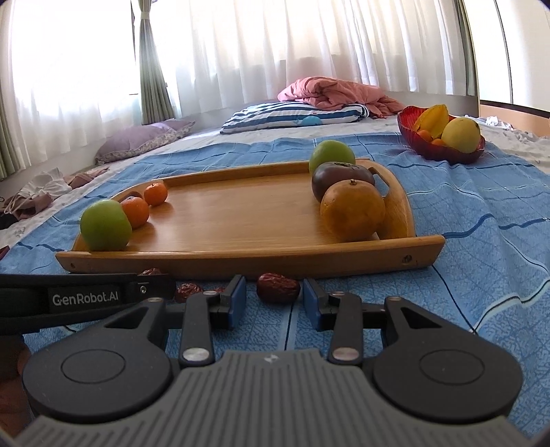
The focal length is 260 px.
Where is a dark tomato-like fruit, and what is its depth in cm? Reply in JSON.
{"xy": [331, 173], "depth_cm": 24.1}
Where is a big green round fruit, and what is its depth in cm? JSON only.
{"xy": [106, 228], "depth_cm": 20.9}
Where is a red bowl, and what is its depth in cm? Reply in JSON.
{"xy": [407, 117], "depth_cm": 51.3}
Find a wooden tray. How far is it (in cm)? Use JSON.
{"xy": [251, 221], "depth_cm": 26.6}
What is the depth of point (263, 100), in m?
1.592
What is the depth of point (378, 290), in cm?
15.7
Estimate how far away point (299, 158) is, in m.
0.497
